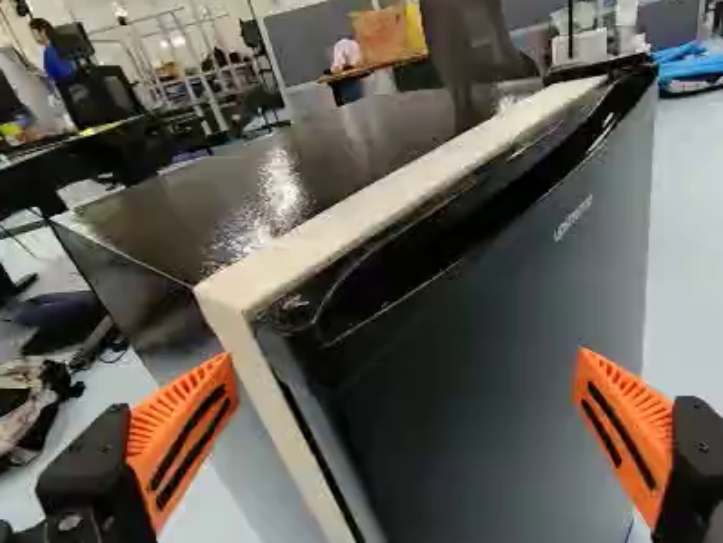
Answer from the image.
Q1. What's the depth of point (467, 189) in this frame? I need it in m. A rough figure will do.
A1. 0.24m.

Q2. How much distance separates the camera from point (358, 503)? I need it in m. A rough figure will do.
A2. 0.21m.

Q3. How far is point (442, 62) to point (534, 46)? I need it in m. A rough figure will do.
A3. 2.41m.

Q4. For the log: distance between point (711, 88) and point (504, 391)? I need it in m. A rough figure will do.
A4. 3.84m.

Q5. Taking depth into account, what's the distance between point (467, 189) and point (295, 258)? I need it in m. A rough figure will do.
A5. 0.10m.

